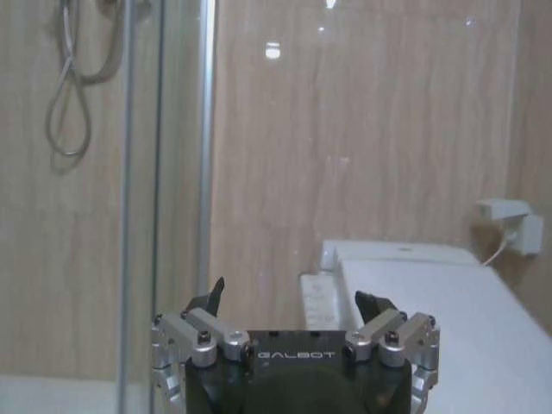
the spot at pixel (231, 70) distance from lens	101.5 cm
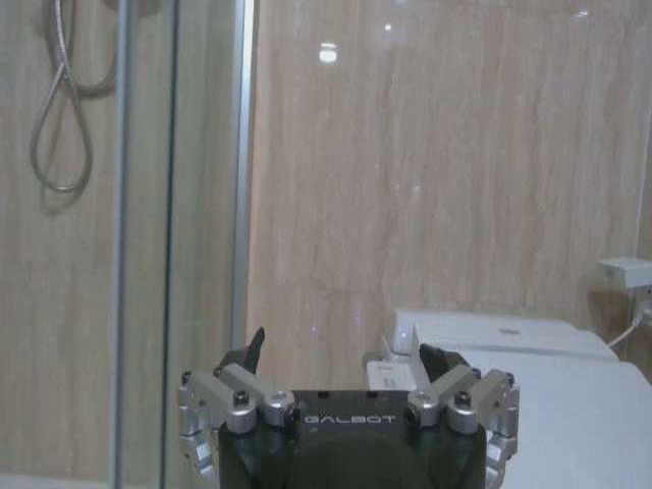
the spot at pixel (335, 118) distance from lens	90.9 cm
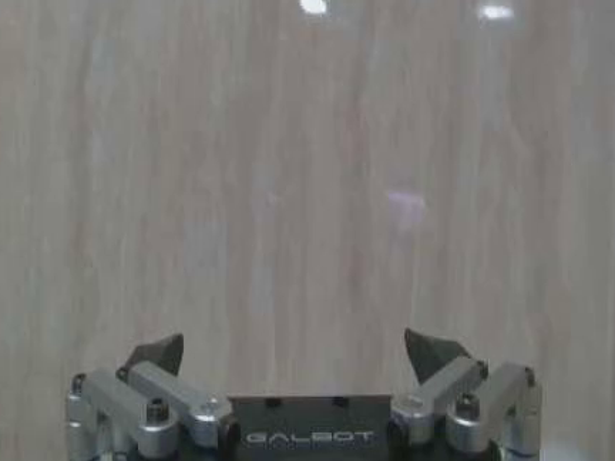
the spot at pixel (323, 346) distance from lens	62.3 cm
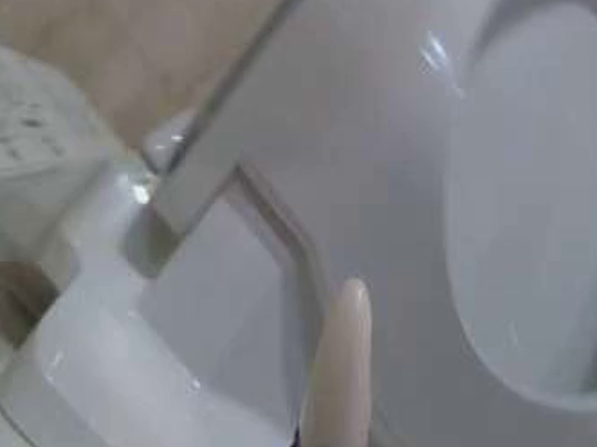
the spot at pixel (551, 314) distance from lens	45.9 cm
